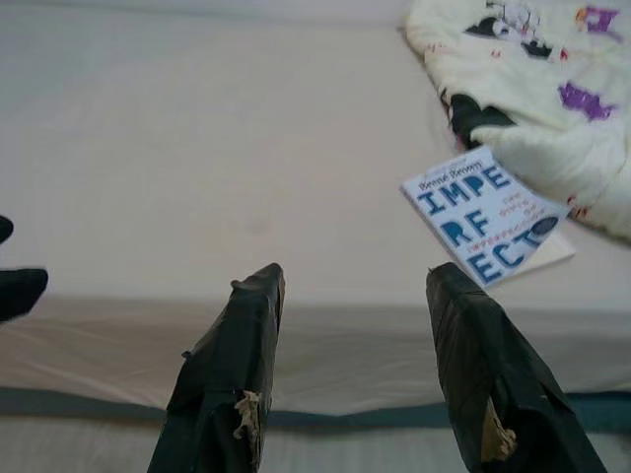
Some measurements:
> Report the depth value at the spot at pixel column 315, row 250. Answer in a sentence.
Measured from the camera, the spot at pixel column 315, row 250 is 49.4 cm away.
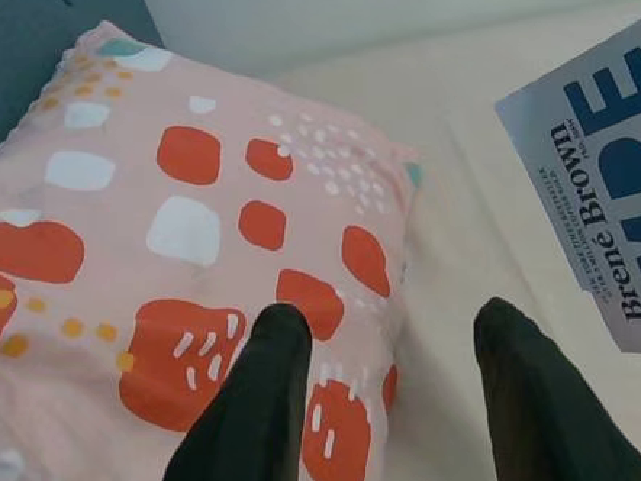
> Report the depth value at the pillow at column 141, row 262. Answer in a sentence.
Measured from the camera, the pillow at column 141, row 262 is 33.8 cm away.
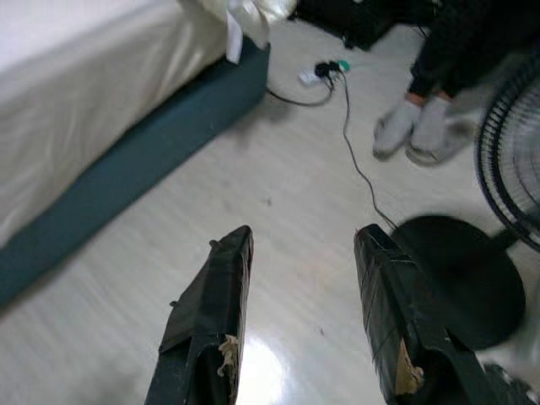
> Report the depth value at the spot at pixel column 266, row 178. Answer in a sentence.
Measured from the camera, the spot at pixel column 266, row 178 is 97.5 cm away.
